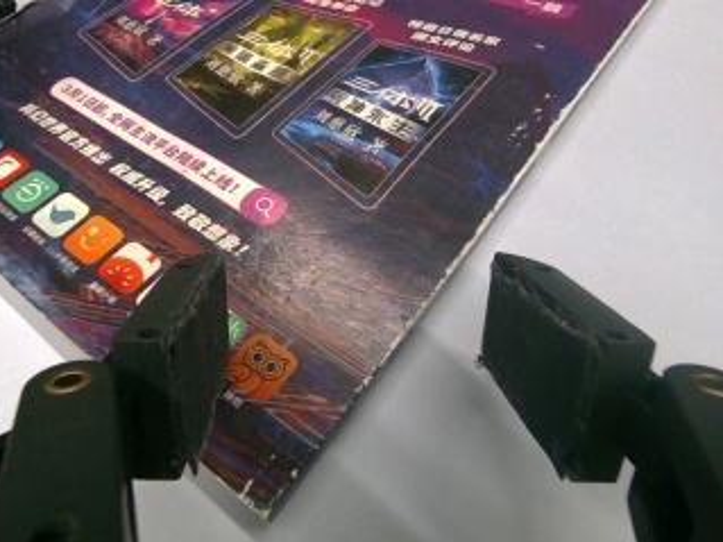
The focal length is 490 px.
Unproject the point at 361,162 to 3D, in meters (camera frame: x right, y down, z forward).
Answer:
(0.000, -0.030, 0.138)

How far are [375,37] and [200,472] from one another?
5.73 inches

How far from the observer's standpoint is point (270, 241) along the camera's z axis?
0.12 m

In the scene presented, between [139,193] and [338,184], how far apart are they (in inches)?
2.18

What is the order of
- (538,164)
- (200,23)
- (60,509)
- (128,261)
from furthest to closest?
1. (200,23)
2. (538,164)
3. (128,261)
4. (60,509)

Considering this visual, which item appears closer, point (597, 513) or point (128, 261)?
point (597, 513)

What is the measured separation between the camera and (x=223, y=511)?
9.6 cm

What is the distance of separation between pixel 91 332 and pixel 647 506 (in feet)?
0.36

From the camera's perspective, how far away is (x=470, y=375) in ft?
0.37

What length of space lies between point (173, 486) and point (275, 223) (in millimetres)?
66

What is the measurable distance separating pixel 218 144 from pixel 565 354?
0.360 feet

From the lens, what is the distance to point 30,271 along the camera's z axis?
0.12 metres

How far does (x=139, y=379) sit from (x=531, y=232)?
10.5 cm

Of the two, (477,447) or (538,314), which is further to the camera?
(477,447)

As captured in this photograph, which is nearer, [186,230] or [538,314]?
[538,314]

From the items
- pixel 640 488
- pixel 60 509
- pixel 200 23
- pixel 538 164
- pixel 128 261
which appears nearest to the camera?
pixel 60 509

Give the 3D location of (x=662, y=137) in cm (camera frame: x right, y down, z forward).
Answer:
(8.9, -4.0, 15.4)

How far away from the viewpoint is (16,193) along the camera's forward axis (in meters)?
0.13

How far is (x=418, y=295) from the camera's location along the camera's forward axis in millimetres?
116

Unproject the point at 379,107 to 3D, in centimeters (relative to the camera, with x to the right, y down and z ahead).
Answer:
(0.5, -4.9, 15.1)

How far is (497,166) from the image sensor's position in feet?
0.45

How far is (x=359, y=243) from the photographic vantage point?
0.404 feet

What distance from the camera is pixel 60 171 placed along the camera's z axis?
13.6 centimetres
